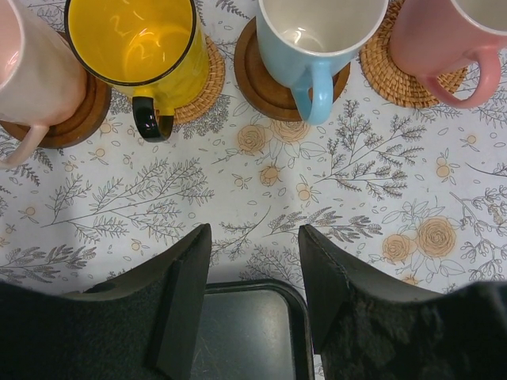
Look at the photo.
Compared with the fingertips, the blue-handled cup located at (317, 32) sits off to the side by 54 mm right.
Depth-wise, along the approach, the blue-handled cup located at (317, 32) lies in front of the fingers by 205 mm.
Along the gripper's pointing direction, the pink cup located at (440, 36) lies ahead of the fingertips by 143 mm.
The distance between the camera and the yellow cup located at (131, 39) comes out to 275 mm.
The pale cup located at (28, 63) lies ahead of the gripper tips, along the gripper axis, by 117 mm.
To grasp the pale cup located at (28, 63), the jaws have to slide left.
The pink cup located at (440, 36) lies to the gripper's right.
